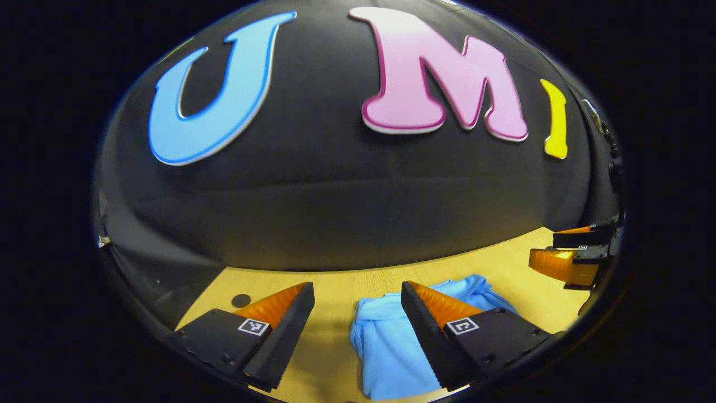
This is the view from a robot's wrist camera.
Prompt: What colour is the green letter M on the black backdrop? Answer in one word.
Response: Pink

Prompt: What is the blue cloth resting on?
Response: A light wooden table

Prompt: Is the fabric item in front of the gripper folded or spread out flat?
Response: Folded

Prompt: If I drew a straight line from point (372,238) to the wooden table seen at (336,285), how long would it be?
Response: 0.157 meters.

